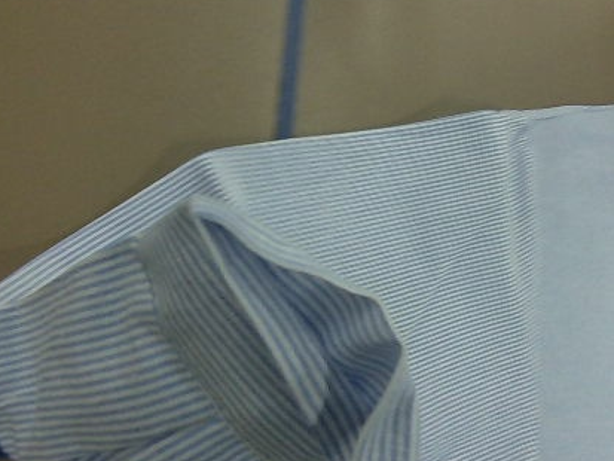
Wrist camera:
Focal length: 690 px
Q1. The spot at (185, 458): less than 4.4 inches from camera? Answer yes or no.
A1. No.

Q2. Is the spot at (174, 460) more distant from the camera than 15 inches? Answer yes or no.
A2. No.

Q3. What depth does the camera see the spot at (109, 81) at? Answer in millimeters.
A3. 319 millimeters.

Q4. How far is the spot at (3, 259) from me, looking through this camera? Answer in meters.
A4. 0.283 meters.

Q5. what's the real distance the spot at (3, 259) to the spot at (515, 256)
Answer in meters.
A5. 0.271 meters.

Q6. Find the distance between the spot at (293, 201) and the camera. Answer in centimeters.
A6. 34.4 centimeters.

